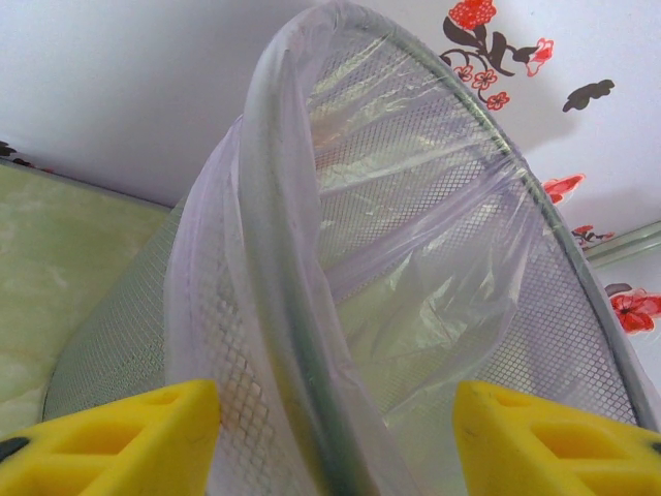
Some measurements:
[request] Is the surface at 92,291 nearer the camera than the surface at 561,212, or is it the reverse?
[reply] The surface at 92,291
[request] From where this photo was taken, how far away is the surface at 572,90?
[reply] 35.7cm
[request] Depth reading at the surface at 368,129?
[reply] 22.8cm
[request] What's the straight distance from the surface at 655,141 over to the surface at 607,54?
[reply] 18.4cm
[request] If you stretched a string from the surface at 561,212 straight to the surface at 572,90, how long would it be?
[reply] 25.4cm
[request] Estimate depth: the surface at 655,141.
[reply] 44.5cm
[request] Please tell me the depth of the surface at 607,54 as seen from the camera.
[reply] 32.7cm
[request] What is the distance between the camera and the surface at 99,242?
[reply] 33.2cm
